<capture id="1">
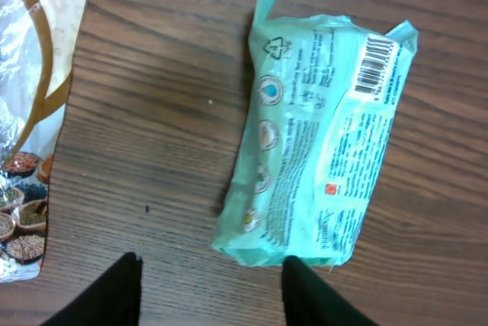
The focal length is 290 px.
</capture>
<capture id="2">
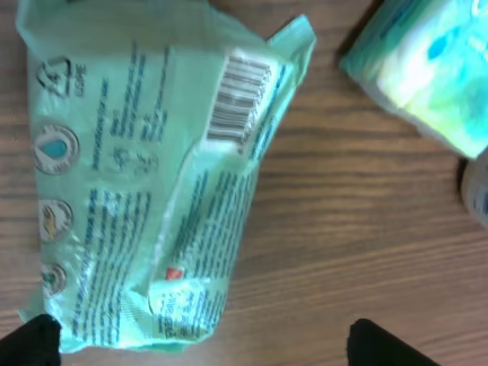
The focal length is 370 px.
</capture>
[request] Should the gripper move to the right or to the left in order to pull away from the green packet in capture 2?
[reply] right
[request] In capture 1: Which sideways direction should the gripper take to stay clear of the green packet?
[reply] left
